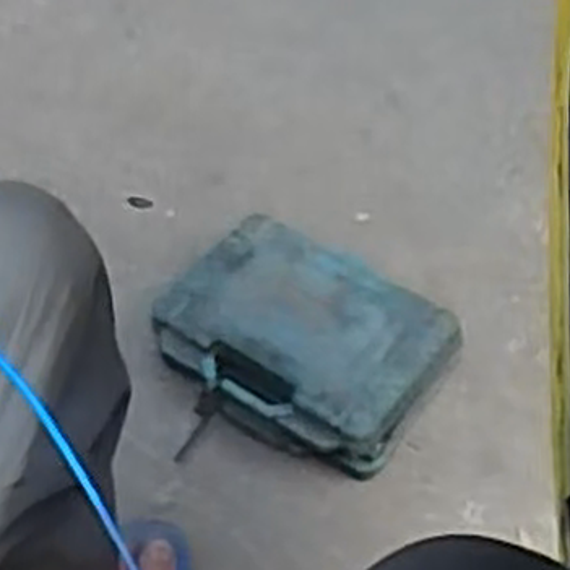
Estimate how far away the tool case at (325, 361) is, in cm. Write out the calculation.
Endpoints: (167, 284), (419, 408)
Physical size ~ 26.3 cm
Size in pixels = sqrt((419 - 167)**2 + (408 - 284)**2) = 281 px
Focal length ~ 1200 px
Depth = focal length * physical size / size in pixels = 1200 * 26.3 / 281 = 112.3 cm
